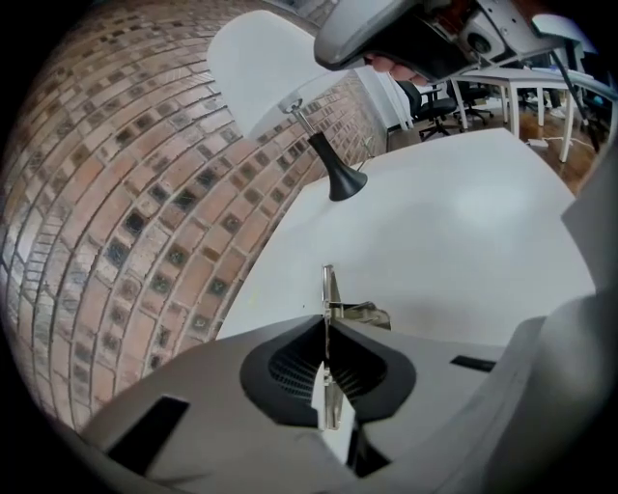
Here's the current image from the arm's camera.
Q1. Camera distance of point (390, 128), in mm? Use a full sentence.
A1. From where the picture was taken, point (390, 128) is about 2233 millimetres away.

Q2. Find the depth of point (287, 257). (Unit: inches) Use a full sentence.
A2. The range from the camera to point (287, 257) is 11.7 inches.

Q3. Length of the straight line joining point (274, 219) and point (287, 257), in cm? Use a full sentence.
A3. The direct distance between point (274, 219) and point (287, 257) works out to 18.3 centimetres.

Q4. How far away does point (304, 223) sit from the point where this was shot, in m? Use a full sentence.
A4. In camera coordinates, point (304, 223) has a depth of 0.340 metres.

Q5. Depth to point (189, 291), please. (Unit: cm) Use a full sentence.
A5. The distance between the lens and point (189, 291) is 25.3 centimetres.

